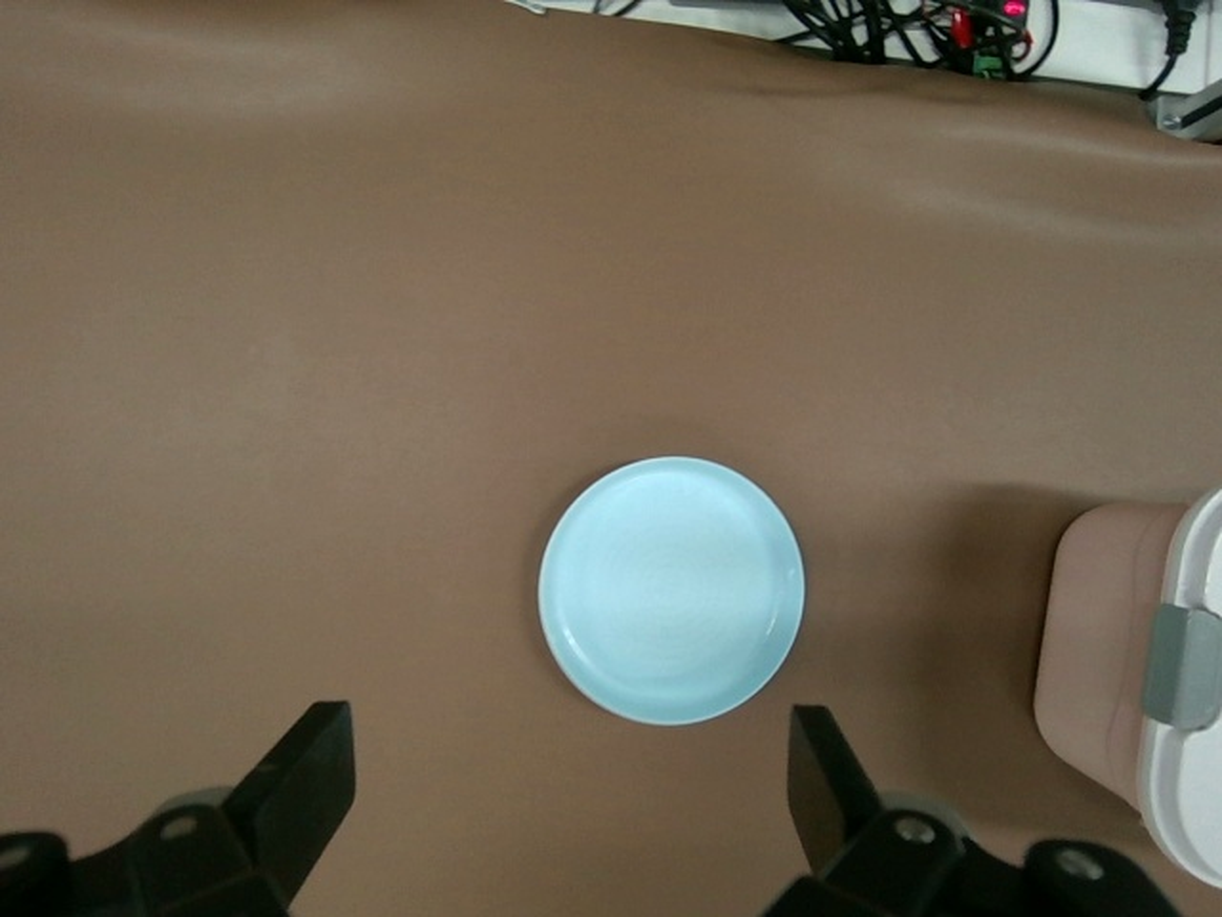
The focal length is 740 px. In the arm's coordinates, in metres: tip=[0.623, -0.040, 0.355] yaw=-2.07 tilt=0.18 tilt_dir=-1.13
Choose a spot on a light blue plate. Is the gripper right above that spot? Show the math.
Light blue plate: pixel (673, 589)
Spot straight below the gripper: (551, 585)
Offset right in the picture ≈ 0.086 m
Offset up in the picture ≈ -0.007 m
Picture right, in the arm's axes = (cos(yaw), sin(yaw)) = (cos(-2.07), sin(-2.07)) = (-0.479, -0.878)
Picture up, in the arm's axes = (-sin(yaw), cos(yaw)) = (0.878, -0.479)
Move = offset right · picture right + offset up · picture up = 0.086 · (-0.479, -0.878) + (-0.007) · (0.878, -0.479) = (-0.047, -0.072) m
New position = tip + move = (0.623, -0.040) + (-0.047, -0.072) = (0.576, -0.112) m
Length of the move = √((-0.047)² + (-0.072)²) = 0.086 m
Lined up (within 0.02 m)? 0.086 ≥ 0.02, so no
